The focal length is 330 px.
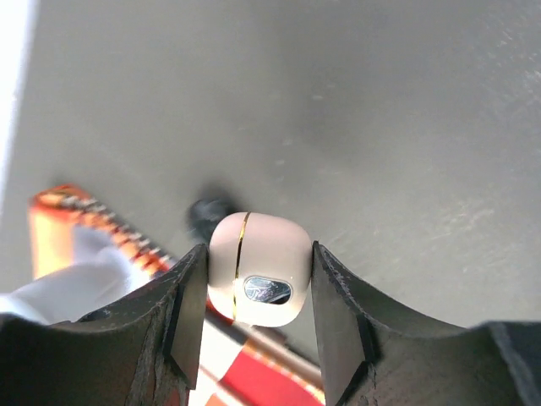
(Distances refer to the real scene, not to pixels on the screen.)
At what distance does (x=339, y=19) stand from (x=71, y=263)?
325 millimetres

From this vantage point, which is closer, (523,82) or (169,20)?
(523,82)

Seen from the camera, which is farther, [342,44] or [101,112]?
[101,112]

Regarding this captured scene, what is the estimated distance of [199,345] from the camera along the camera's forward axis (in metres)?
0.117

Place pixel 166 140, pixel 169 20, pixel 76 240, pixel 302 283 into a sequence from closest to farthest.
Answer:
pixel 302 283 < pixel 169 20 < pixel 166 140 < pixel 76 240

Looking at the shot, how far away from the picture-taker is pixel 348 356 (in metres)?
0.082

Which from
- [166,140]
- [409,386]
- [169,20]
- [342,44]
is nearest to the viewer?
[409,386]

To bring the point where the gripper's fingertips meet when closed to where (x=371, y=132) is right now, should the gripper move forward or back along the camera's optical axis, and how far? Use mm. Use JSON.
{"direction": "forward", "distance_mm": 34}

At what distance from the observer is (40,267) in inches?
13.46

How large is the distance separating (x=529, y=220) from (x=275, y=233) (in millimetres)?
136

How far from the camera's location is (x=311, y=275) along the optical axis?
0.144 meters

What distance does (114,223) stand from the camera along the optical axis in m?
0.296

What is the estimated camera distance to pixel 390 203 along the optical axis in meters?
0.195

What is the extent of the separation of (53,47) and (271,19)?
0.598 feet

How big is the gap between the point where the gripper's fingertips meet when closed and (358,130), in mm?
90

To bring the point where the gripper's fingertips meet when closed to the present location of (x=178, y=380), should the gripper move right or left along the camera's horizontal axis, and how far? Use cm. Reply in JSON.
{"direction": "left", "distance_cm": 2.1}

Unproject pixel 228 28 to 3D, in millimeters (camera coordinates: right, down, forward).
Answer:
(-24, -104, 192)

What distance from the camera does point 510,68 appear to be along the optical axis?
14.8 centimetres

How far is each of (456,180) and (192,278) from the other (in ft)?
0.484

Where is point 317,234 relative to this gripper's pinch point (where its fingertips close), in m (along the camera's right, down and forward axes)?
(0.035, -0.001, 0.073)

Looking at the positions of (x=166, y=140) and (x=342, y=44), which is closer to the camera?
(x=342, y=44)

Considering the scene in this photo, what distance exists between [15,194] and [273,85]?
1.059ft

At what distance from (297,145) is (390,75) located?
0.064m

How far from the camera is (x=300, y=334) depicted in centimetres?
26.4

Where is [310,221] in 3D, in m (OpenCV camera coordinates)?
(0.027, 0.010, 0.220)

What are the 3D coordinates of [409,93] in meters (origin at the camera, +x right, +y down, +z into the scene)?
(0.071, -0.057, 0.168)

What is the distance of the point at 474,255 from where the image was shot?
0.612ft
